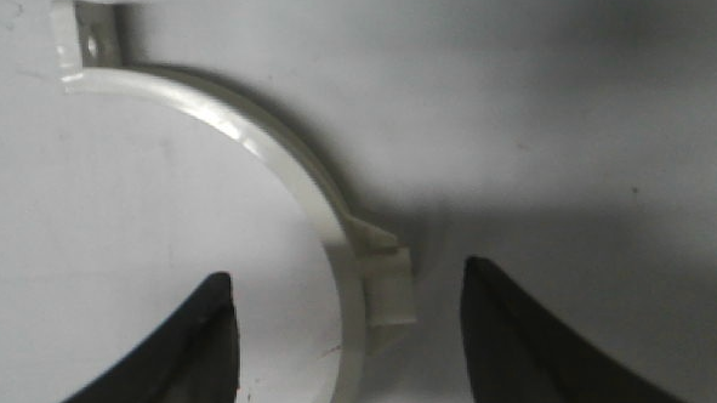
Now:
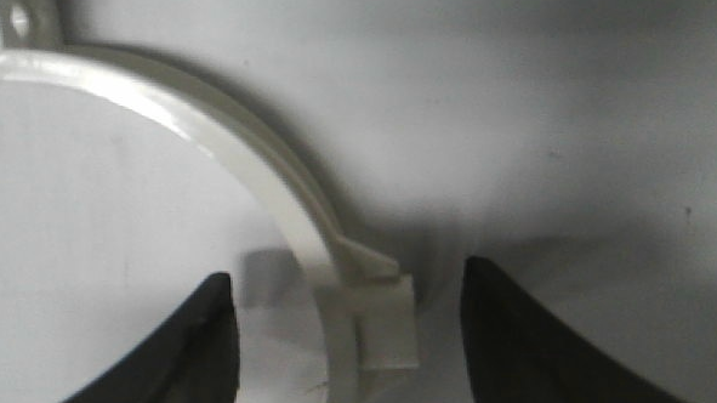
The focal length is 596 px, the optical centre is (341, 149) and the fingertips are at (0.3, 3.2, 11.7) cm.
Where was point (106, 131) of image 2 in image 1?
[156, 136]
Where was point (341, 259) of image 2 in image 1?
[351, 235]
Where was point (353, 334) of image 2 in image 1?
[362, 297]
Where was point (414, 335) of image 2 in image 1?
[412, 295]
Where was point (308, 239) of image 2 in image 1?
[326, 221]
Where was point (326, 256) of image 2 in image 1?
[341, 235]
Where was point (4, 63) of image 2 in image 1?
[83, 79]
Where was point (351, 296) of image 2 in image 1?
[359, 266]
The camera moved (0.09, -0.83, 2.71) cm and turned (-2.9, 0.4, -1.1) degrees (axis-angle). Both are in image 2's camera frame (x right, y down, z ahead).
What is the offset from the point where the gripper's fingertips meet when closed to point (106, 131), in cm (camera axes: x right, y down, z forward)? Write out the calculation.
Match in image 1: (156, 136)
Lens distortion: small
Corrected for the turn = (156, 136) rotated by (2.9, -0.4, 1.1) degrees = (152, 102)
Disparity in x = 152 - 106 = 46 px
Pixels from centre = 152 - 341 = -189 px
Depth = (focal length × move right - pixels from centre × move ahead) / disparity = (596 × 0.09 - (-189) × 2.71) / 46 = (53.64 - (-512.19)) / 46 = 565.83 / 46 = 12.3 cm
Right of the camera = (x - centre x) × depth / focal length = (106 - 341) × 12.3 / 596 = -4.8 cm
Down from the camera = (y - centre y) × depth / focal length = (131 - 149) × 12.3 / 596 = -0.4 cm
From the fingertips = (right, down, depth) - fingertips = (-4.8, -0.4, 12.3) - (0.3, 3.2, 11.7) = (-5.1, -3.6, 0.6) cm
Would closing now pinch that exact spot? no
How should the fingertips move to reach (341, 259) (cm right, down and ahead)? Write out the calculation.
Match in image 1: (351, 235)
Lens distortion: small
Corrected for the turn = (351, 235) rotated by (2.9, -0.4, 1.1) degrees = (345, 205)
Disparity in y = 205 - 259 = -54 px
Pixels from centre = 205 - 149 = 56 px
Depth = (focal length × move down - pixels from centre × move ahead) / disparity = (596 × (-0.83) - 56 × 2.71) / (-54) = (-494.68 - 151.76) / (-54) = -646.44 / (-54) = 12.0 cm
Right of the camera = (x - centre x) × depth / focal length = (341 - 341) × 12.0 / 596 = 0.0 cm
Down from the camera = (y - centre y) × depth / focal length = (259 - 149) × 12.0 / 596 = 2.2 cm
From the fingertips = (right, down, depth) - fingertips = (0.0, 2.2, 12.0) - (0.3, 3.2, 11.7) = (-0.3, -1.0, 0.3) cm
Would closing now pinch that exact spot? maybe
